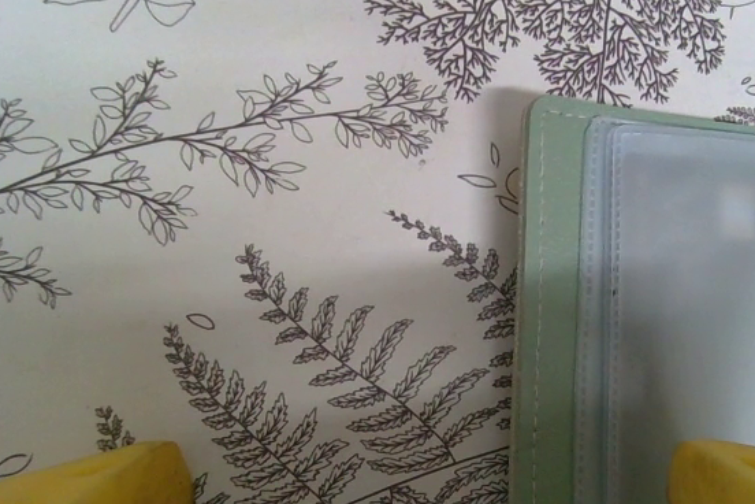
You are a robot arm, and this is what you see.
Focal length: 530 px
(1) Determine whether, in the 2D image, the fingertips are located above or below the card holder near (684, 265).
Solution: Below.
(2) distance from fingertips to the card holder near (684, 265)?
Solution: 60 mm.
